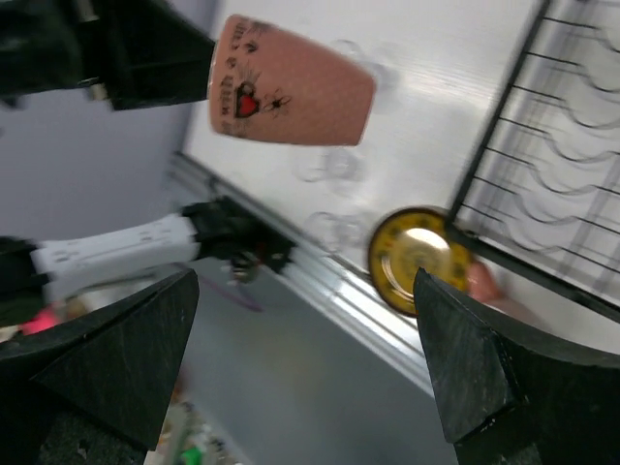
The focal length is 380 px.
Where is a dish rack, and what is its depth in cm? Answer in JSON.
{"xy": [537, 202], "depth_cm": 41.7}
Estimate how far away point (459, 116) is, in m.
0.479
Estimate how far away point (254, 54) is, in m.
0.195
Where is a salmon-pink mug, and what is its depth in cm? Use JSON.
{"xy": [281, 87], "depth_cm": 20.1}
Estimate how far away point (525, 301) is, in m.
0.447
